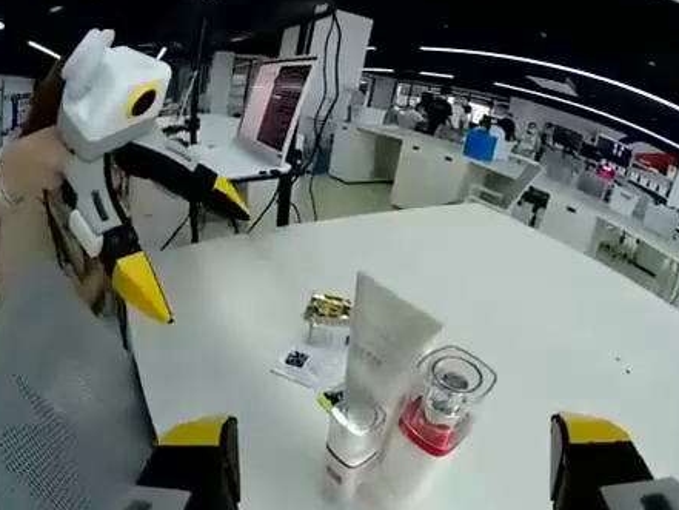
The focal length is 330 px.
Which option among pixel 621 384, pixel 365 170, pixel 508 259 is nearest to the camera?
pixel 621 384

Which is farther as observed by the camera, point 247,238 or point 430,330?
point 247,238

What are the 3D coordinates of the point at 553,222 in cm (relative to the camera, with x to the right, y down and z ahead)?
(150.8, -25.7, 195.0)

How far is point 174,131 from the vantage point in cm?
132.5

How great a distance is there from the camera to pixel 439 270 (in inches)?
24.12

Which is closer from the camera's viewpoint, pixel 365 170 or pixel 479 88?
pixel 365 170

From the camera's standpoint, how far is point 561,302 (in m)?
0.550

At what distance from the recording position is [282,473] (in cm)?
23.6

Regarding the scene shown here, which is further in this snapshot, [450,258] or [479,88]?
[479,88]

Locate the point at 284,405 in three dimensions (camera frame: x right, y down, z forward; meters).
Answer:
(-0.062, 0.152, 0.306)

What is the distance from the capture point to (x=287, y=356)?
36.8 cm

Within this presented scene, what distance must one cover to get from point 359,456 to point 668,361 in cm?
68.5

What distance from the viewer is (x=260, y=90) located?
0.760 m

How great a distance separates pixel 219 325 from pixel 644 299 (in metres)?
1.034

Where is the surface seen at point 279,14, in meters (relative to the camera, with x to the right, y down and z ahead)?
(-0.136, -0.456, 0.490)

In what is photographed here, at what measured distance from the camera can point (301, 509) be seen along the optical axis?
20.6 cm

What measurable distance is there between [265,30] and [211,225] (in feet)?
5.930

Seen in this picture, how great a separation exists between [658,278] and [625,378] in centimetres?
404.8

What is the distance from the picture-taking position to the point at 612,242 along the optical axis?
315.8 centimetres

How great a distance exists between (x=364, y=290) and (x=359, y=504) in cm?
19.0

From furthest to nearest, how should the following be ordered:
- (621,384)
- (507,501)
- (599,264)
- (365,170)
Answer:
(365,170)
(599,264)
(621,384)
(507,501)

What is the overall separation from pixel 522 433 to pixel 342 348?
24.0 cm

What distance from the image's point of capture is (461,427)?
0.511 feet
